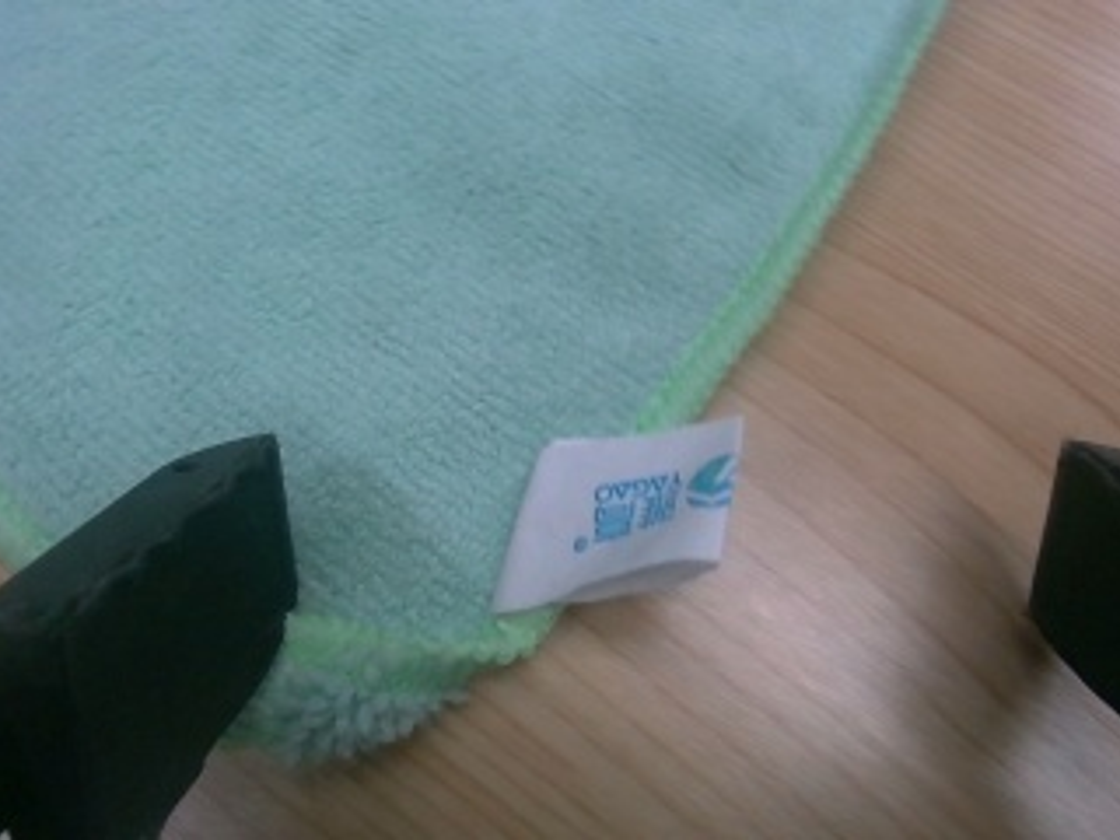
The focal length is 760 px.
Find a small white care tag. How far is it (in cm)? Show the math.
Position in the image: (624, 516)
Opposite edges: (516, 528), (728, 501)
Size in the image = √((728 - 516)² + (528 - 501)²) = 214 px
Actual size ≈ 2.7 cm
Depth = focal length × actual size / size in the image = 760 × 2.7 / 214 = 9.6 cm
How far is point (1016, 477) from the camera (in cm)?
10.6
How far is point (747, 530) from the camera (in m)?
0.10
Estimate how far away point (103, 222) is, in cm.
11.9
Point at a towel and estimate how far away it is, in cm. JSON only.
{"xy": [407, 232], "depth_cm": 11.9}
